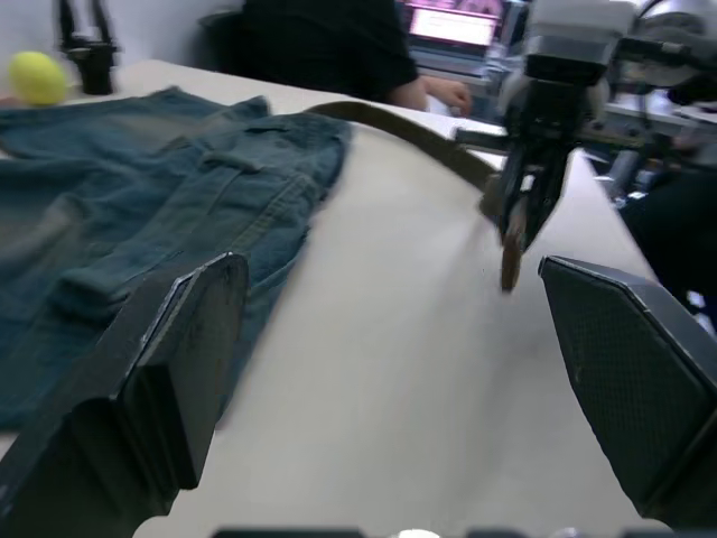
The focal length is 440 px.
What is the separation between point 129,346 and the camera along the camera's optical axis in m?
0.060

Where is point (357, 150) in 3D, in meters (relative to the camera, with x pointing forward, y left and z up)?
(0.537, -0.002, 0.142)

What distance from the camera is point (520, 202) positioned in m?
0.300

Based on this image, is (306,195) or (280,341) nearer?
(280,341)

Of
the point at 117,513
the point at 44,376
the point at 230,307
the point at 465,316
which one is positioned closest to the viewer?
the point at 117,513

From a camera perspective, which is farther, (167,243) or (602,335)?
(167,243)

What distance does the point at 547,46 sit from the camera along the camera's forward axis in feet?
0.837

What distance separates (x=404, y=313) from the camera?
303mm

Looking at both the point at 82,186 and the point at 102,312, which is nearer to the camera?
the point at 102,312

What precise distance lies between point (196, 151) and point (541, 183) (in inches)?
13.26

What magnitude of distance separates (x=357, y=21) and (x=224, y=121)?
482mm

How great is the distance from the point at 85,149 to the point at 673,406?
0.504 metres

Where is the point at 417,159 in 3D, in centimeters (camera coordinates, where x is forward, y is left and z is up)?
(53.6, -7.5, 13.0)

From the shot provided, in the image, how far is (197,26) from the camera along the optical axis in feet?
2.954

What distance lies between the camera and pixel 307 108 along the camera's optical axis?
63.6cm

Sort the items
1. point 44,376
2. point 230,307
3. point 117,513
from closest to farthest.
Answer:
point 117,513 → point 230,307 → point 44,376

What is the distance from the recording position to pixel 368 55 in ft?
2.912

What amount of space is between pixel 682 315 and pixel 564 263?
2.8 centimetres

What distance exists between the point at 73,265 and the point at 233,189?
0.136m

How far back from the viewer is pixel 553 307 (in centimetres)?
9.6

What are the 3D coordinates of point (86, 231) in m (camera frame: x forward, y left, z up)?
(0.317, 0.196, 0.026)

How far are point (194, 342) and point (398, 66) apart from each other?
940mm

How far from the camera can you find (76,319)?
9.68 inches
